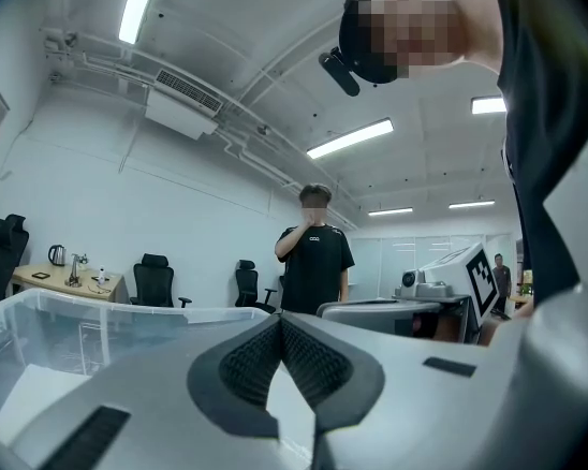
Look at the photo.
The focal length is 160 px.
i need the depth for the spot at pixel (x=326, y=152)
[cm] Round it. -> The z-distance from the camera to the spot at pixel (x=326, y=152) is 218cm.
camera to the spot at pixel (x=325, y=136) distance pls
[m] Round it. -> The z-distance from the camera to the spot at pixel (x=325, y=136) is 2.89m.
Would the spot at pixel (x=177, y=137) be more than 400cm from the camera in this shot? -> no
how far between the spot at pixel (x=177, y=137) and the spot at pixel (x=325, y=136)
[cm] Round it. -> From the spot at pixel (x=177, y=137) to the spot at pixel (x=325, y=136) it is 264cm.
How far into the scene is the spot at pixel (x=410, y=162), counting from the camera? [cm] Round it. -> The spot at pixel (x=410, y=162) appears at a camera distance of 327cm.
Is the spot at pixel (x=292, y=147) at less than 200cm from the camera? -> no
